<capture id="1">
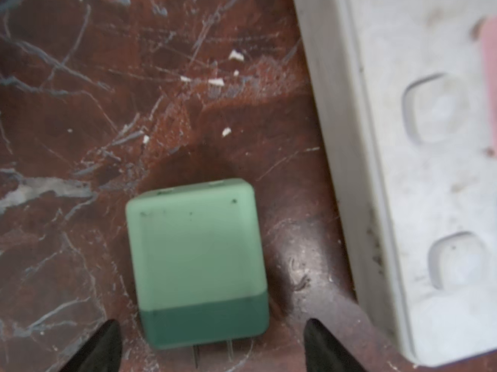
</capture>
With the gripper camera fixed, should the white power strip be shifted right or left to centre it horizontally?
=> Left
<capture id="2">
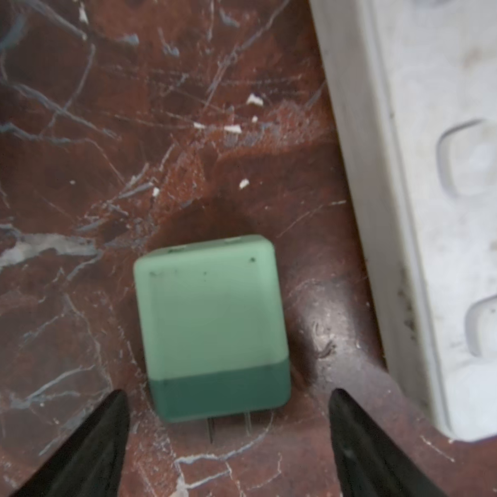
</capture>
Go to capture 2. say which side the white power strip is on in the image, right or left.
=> Right
